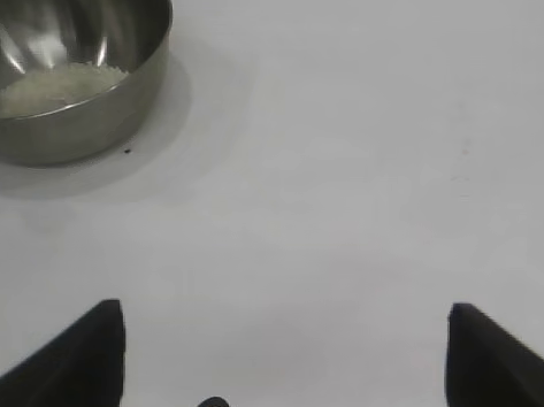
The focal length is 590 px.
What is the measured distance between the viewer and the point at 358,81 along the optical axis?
50.6cm

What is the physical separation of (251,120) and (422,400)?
0.254 m

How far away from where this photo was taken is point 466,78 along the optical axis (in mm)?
503

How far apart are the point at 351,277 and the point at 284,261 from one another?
0.045m

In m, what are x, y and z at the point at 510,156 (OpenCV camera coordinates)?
(0.180, -0.035, 0.442)

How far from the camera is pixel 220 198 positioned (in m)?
0.428

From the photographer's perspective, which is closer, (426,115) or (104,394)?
(104,394)

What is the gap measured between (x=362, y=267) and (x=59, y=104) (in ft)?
0.939

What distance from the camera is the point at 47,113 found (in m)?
0.369

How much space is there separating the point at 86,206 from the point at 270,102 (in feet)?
0.558

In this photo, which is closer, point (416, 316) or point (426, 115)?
point (416, 316)

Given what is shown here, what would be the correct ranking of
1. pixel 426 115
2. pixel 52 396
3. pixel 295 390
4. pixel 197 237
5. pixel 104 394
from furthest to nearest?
pixel 426 115
pixel 197 237
pixel 295 390
pixel 104 394
pixel 52 396

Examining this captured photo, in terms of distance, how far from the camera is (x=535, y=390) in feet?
0.287

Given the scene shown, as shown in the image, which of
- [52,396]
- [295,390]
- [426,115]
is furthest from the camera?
[426,115]

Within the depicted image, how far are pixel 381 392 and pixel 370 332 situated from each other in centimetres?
3.6

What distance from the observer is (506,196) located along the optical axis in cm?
41.9

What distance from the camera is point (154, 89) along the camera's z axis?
0.443 m

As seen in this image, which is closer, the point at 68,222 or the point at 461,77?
the point at 68,222

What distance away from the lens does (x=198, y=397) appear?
1.104 ft

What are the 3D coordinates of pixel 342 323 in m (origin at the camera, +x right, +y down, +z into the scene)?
(0.043, 0.073, 0.360)

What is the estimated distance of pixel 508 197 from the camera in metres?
0.418

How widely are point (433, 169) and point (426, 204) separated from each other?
0.035m

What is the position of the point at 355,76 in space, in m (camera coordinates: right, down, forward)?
(0.073, -0.111, 0.510)
